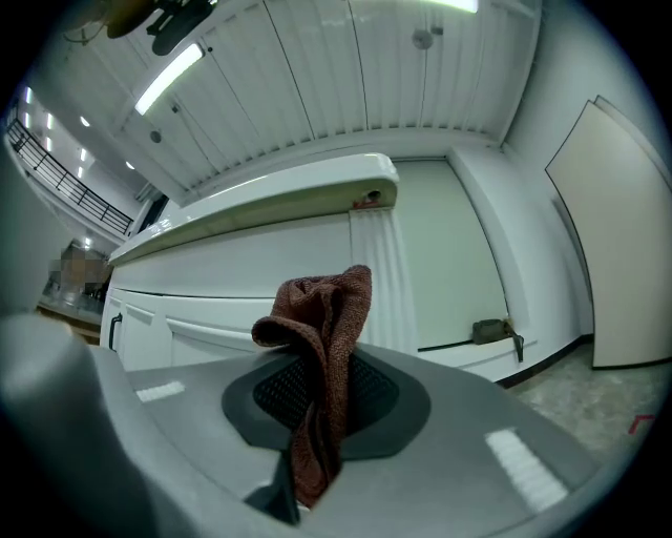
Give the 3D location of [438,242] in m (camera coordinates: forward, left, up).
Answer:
(1.307, -0.950, 0.200)

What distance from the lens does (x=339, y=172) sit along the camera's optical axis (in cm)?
14.8

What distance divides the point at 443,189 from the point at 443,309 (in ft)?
4.39

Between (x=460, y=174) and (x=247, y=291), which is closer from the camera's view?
(x=247, y=291)

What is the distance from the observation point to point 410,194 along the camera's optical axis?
1573mm

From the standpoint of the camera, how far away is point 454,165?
1.55m

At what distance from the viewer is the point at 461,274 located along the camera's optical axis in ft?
3.78

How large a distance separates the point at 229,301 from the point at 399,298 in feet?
0.56

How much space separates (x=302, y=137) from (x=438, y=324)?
2.65 meters

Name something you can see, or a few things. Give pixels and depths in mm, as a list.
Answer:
- cloth (322, 331): 91 mm

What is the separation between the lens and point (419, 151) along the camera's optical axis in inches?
66.79

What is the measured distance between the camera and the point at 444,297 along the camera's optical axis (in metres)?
1.12

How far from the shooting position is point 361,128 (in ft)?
5.61

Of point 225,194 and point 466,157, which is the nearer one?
point 225,194

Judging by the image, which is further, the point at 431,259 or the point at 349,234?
the point at 431,259

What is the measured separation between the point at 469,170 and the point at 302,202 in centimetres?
215.4

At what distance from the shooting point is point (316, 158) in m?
1.91

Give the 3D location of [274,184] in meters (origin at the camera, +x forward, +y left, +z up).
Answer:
(0.163, 0.069, 0.090)
